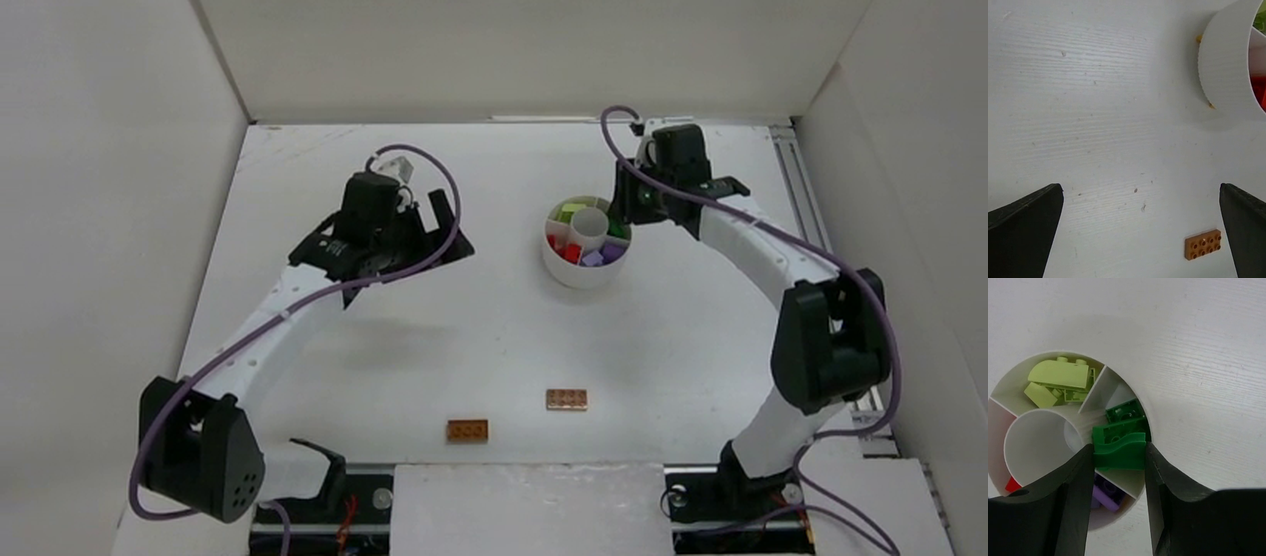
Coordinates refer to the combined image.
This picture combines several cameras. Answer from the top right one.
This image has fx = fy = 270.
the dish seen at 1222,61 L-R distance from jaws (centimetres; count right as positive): 8.5
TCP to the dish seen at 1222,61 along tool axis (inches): 7.1
